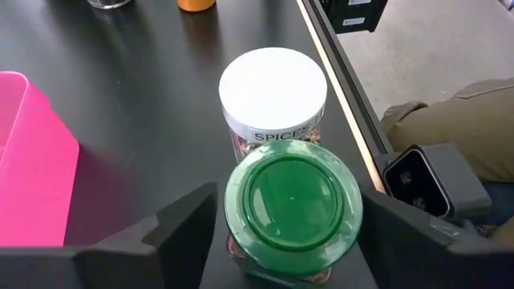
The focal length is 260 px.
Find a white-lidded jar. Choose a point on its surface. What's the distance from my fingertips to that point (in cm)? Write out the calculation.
Where the fingertips would meet: at (283, 192), depth ≈ 11.0 cm
White-lidded jar: at (273, 88), depth ≈ 10.5 cm
Forward = object depth − fingertip depth = 10.5 − 11.0 = -0.5 cm
Right of the fingertips ≈ -0.4 cm
Down from the fingertips ≈ -4.2 cm
Distance = √(forward² + right² + down²) = √((-0.5)² + (-0.4)² + (-4.2)²) = 4.2 cm
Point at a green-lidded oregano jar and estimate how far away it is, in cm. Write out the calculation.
Location: (293, 200)
Opposite edges: (225, 189), (357, 233)
Size in the image = √((357 − 225)² + (233 − 189)²) = 139 px
Physical size ≈ 4.2 cm
Distance = focal length × physical size ÷ size in the image = 260 × 4.2 ÷ 139 = 7.9 cm
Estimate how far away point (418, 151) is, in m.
0.15
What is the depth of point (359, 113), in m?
0.23
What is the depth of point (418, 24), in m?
1.56
